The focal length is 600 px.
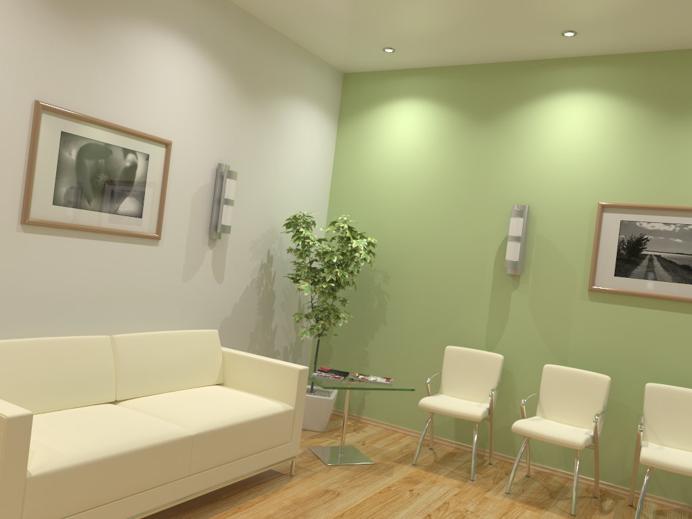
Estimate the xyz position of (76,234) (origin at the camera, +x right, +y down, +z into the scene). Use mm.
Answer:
(-1641, -155, 3662)

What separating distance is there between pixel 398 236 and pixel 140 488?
3.33 meters

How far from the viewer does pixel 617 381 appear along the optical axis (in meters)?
4.57

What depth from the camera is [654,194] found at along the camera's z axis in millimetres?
4518

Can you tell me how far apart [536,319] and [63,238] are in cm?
355

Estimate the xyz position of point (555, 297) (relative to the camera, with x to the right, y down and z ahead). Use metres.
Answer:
(1.69, 0.31, 4.84)

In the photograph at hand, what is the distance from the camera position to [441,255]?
17.6 feet

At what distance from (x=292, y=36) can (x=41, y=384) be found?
346cm

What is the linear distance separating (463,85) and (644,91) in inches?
58.2

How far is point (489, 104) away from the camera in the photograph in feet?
17.1

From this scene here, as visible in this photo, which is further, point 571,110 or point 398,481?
point 571,110

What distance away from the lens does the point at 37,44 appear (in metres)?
3.34

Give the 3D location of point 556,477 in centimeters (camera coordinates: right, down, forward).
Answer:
(165, 170, 470)

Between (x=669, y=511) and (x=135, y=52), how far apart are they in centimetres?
482

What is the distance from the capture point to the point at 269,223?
5237 mm

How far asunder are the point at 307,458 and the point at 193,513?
126 cm

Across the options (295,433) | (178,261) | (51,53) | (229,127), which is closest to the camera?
(51,53)

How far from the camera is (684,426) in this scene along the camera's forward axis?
4143mm

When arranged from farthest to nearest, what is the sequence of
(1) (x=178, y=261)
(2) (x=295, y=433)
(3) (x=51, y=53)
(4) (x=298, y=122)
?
(4) (x=298, y=122) > (1) (x=178, y=261) > (2) (x=295, y=433) > (3) (x=51, y=53)

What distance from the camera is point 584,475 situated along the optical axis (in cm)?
465

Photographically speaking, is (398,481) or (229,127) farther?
(229,127)

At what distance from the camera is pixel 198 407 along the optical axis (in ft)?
11.7
